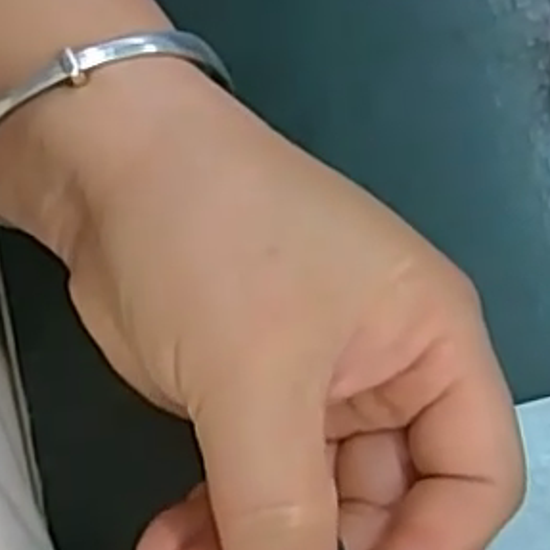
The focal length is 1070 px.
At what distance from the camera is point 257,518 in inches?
7.53

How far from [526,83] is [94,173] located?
5.38 inches

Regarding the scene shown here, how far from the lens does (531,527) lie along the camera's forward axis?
265 mm

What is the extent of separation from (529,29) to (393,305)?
129mm

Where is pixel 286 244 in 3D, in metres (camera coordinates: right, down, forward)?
(0.002, -0.006, 0.198)

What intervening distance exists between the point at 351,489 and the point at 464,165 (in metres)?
0.10

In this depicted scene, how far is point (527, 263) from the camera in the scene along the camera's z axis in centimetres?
28.0

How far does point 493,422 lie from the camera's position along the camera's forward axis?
205 millimetres

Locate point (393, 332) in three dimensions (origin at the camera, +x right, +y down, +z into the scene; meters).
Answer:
(0.023, 0.011, 0.203)

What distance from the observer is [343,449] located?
0.23 meters

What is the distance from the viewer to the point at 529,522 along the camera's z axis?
0.27 meters

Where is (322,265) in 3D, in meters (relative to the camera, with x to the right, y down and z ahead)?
(0.009, -0.002, 0.198)

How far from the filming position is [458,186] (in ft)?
0.94

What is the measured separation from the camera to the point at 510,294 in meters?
0.28

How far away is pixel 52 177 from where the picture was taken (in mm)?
222
